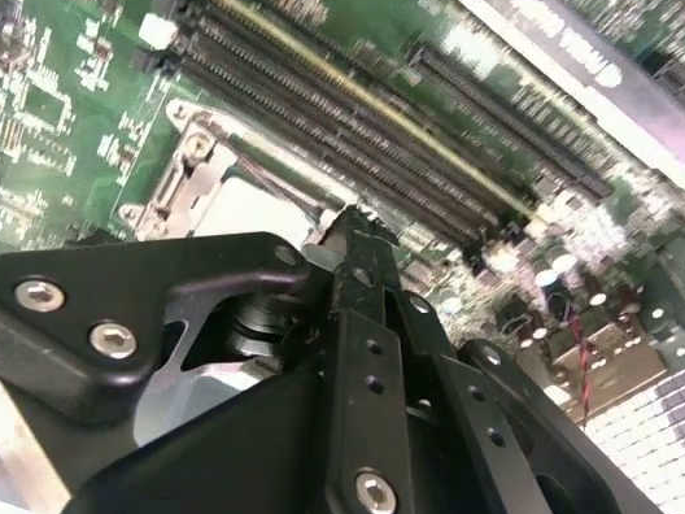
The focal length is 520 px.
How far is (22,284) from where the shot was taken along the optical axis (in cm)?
6.9

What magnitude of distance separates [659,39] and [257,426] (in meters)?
0.173

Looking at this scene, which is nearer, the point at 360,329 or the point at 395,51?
the point at 360,329

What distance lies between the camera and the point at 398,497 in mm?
63

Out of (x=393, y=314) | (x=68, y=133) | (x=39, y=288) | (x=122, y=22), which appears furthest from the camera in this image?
(x=68, y=133)

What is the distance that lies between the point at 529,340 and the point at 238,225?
0.139m

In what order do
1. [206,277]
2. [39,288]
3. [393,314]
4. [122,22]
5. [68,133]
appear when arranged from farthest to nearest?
[68,133]
[122,22]
[393,314]
[206,277]
[39,288]

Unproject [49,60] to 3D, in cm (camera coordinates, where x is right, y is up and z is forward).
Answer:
(-10.6, 7.2, 18.3)

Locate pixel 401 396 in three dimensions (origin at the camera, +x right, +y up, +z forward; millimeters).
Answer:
(9, -22, 82)

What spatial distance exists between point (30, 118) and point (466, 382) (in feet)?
0.637

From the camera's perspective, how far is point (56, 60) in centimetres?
18.3

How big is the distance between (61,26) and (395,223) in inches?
5.60

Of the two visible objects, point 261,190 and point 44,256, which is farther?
point 261,190

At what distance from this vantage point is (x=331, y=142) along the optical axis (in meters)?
0.193

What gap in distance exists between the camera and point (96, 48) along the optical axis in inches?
7.04

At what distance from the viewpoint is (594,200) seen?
0.190 metres

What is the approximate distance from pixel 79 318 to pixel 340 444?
39 millimetres

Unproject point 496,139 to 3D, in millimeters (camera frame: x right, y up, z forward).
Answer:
(56, 43, 190)

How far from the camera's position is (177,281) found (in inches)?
3.39

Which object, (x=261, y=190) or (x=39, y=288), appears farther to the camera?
(x=261, y=190)

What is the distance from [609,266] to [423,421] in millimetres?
165

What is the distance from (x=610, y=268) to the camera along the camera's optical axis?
221 mm

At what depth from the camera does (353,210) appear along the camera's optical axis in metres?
0.153
